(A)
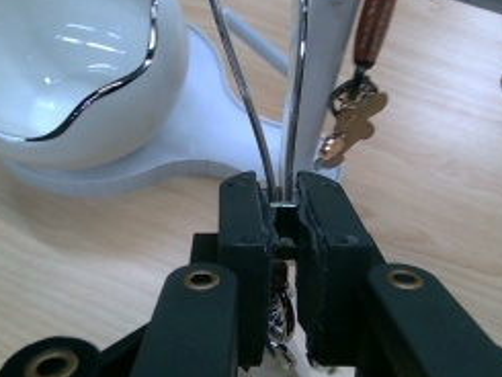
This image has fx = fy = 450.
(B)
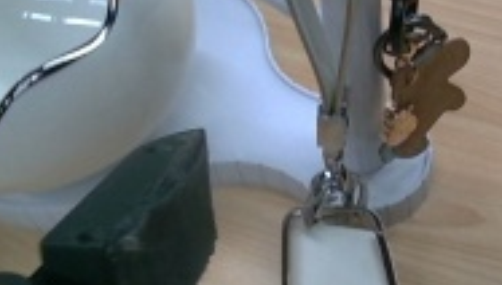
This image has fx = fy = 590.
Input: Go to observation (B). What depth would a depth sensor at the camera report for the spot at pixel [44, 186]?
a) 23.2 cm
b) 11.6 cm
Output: a)
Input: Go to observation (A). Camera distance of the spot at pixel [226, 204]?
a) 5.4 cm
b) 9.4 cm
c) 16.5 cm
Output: b)
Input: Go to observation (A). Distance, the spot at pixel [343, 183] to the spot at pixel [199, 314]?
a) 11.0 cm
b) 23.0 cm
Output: b)
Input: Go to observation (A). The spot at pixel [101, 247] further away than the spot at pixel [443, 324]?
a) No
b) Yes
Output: b)
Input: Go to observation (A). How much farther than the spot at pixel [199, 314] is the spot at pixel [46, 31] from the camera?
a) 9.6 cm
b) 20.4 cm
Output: b)
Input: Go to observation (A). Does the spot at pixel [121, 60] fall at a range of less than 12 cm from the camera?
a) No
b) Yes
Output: a)
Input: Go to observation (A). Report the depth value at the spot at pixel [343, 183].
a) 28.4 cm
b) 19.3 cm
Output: a)
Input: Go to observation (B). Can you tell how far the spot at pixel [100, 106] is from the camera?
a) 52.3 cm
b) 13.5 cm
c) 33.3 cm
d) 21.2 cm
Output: d)
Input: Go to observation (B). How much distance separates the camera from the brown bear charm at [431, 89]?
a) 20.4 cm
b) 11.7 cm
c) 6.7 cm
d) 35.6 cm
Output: a)
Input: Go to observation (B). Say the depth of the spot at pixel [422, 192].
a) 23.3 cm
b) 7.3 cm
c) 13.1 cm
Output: a)
